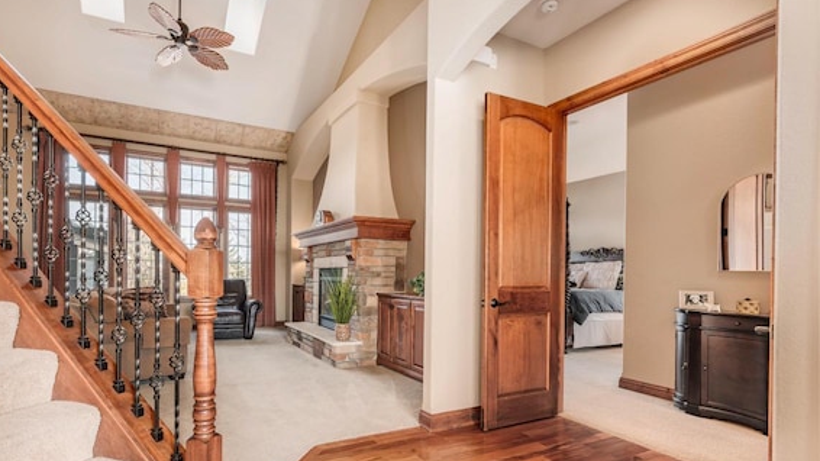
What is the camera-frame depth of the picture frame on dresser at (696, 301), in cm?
340.5
